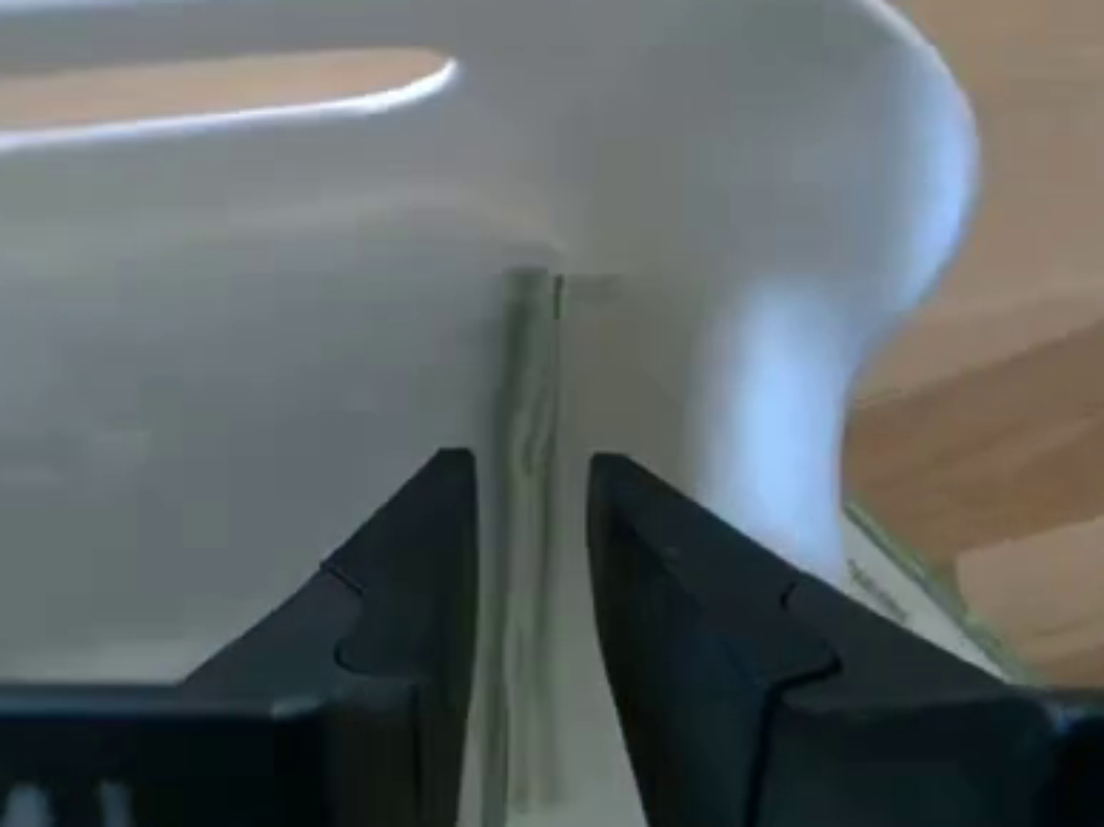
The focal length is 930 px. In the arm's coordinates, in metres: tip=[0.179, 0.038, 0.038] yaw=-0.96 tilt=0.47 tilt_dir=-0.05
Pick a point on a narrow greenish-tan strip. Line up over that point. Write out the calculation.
Narrow greenish-tan strip: at (534, 460)
Spot straight below the gripper: (446, 462)
Error right in the image ≈ 0.013 m
Error up in the image ≈ 0.001 m
Image right, in the arm's axes = (cos(yaw), sin(yaw)) = (cos(-0.96), sin(-0.96)) = (0.574, -0.819)
Image up, in the arm's axes = (-sin(yaw), cos(yaw)) = (0.819, 0.574)
Move = error right × image right + error up × image up = 0.013 × (0.574, -0.819) + 0.001 × (0.819, 0.574) = (0.008, -0.010) m
Target = tip + move = (0.179, 0.038) + (0.008, -0.010) = (0.187, 0.028) m
Length of the move = √(0.008² + (-0.010)²) = 0.013 m
Already lined up (within 0.02 m)? 0.013 < 0.02, so yes
